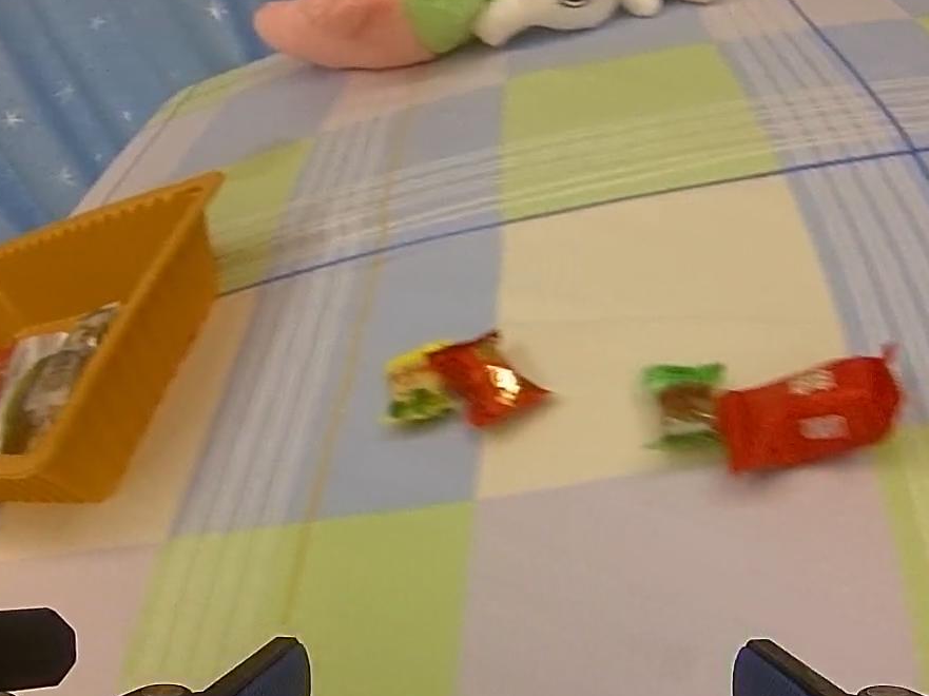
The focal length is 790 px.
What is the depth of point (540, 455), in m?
0.304
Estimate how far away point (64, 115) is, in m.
0.840
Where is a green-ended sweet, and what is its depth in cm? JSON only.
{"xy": [680, 408], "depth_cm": 28.0}
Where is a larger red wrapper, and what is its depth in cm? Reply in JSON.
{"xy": [815, 413], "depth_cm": 24.7}
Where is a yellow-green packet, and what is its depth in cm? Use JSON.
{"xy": [414, 392], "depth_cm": 32.6}
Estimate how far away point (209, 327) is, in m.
0.429
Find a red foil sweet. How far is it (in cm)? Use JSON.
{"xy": [488, 382], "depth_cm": 31.3}
